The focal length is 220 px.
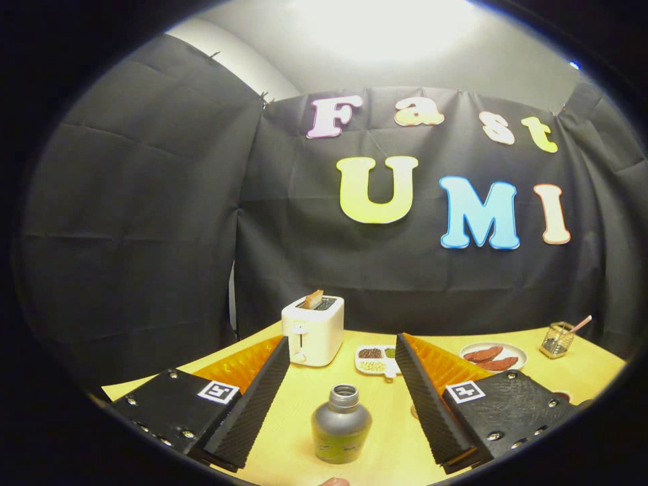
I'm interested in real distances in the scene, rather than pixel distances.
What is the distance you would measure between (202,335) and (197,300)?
17.7 cm

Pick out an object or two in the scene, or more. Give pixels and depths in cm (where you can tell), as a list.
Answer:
- white toaster [312,329]: 42.9 cm
- grey bottle [341,425]
- small white divided dish [377,360]: 44.5 cm
- yellow table [379,445]
- wire holder [557,339]

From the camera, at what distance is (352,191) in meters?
0.822

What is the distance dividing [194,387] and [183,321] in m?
0.837

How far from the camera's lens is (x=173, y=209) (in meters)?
0.671

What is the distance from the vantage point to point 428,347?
11.4 cm

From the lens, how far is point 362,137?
84.9 centimetres

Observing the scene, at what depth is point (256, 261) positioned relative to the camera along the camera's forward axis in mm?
896

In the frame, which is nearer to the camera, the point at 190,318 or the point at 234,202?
the point at 190,318

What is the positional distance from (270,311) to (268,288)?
0.371 feet

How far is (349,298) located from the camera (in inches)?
30.47

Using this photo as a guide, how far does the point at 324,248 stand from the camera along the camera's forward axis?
2.711 ft

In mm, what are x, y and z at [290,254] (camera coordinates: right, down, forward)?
(-132, 53, 865)

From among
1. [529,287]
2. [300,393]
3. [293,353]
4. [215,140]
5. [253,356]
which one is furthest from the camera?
[215,140]

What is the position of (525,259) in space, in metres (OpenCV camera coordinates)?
(0.792, 0.065, 0.604)

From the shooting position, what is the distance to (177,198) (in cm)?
67.8

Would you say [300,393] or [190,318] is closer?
[300,393]

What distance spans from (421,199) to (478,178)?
0.287 m
